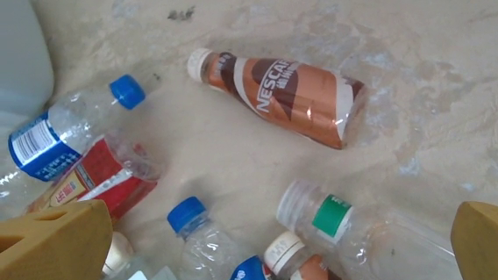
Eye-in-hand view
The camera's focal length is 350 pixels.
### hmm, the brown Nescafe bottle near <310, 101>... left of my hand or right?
Right

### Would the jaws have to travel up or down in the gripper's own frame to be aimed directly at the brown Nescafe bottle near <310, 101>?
Down

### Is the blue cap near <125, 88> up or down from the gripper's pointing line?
Down

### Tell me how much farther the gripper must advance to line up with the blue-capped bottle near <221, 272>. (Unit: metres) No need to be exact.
0.10 metres

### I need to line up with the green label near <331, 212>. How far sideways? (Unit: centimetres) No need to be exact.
Right: 4 centimetres

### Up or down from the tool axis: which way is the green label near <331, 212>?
Down

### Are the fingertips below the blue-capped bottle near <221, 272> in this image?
No

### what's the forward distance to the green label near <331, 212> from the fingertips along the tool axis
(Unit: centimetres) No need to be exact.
12 centimetres

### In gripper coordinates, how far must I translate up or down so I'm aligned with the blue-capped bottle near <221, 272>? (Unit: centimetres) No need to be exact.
Down: 17 centimetres

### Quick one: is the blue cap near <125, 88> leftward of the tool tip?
Yes

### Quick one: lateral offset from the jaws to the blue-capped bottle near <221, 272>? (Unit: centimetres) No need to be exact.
Left: 5 centimetres

